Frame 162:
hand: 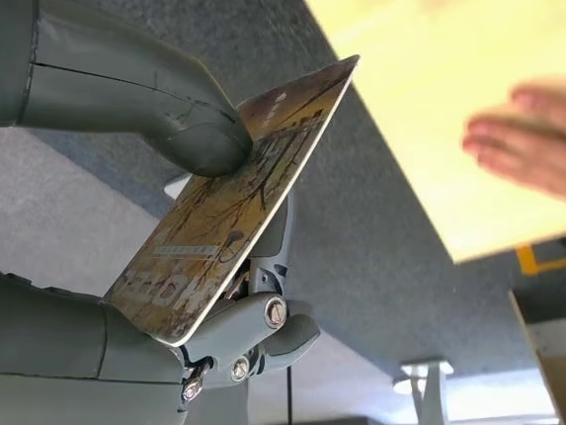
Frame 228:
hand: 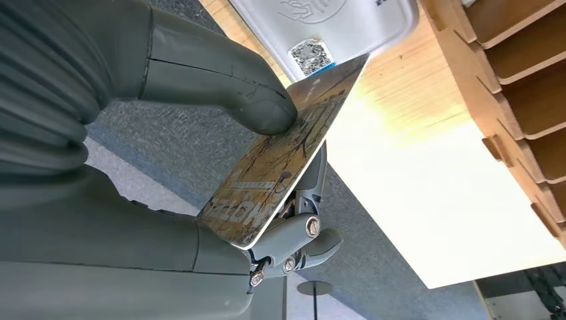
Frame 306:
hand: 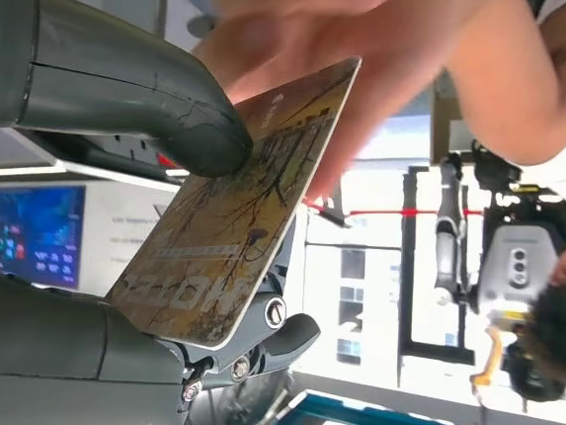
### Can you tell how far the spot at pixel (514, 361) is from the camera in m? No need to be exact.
roughly 1.6 metres

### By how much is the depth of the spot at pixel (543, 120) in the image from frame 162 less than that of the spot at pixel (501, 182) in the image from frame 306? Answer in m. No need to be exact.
1.3 metres

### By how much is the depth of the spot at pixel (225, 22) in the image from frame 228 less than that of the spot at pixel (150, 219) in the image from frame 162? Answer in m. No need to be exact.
1.7 metres

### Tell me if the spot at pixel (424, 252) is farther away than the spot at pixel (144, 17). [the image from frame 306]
yes

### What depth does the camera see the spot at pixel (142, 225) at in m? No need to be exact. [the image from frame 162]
roughly 1.9 metres

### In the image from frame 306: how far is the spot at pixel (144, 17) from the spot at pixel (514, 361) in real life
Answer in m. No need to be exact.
roughly 1.6 metres

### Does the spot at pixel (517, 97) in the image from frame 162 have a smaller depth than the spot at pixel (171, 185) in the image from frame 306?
yes

